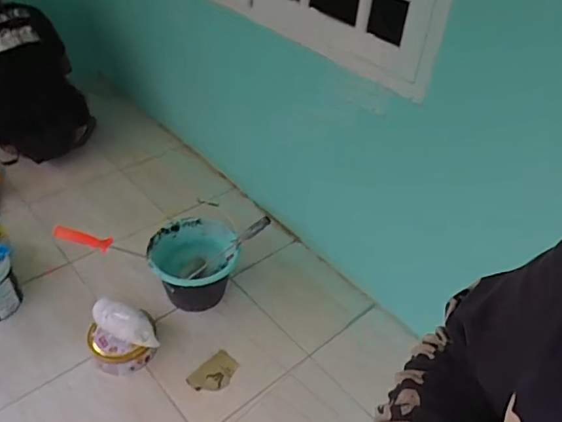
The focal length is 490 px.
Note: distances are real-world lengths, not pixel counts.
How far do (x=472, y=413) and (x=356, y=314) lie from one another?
4.555 ft

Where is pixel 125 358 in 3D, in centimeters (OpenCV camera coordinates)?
(-44.4, 42.3, 141.0)

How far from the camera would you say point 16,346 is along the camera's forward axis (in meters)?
1.504

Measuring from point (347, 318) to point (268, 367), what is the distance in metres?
0.333

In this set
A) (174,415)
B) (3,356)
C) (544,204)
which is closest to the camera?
(544,204)

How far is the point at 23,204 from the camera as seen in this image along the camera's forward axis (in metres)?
1.986

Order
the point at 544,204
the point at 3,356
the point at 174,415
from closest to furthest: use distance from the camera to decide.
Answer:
the point at 544,204, the point at 174,415, the point at 3,356

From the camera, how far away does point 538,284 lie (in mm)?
278

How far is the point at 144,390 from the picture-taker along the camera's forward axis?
1350mm

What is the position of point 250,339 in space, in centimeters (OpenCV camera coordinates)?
(-9.7, 40.6, 155.3)

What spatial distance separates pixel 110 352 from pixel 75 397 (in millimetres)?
142

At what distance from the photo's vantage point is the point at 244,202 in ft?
6.886

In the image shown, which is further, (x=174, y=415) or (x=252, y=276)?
(x=252, y=276)

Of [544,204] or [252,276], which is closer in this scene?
[544,204]

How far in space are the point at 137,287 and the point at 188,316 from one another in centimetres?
21.6

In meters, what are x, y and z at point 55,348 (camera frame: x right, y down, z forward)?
(-0.696, 0.426, 1.522)

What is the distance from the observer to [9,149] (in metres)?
2.200

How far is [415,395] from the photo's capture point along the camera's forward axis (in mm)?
300

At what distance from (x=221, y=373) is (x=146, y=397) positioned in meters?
0.213

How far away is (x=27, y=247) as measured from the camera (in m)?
1.995

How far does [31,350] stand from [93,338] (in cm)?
24.0

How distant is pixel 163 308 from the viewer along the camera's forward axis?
162.6 cm

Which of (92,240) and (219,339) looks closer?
(92,240)
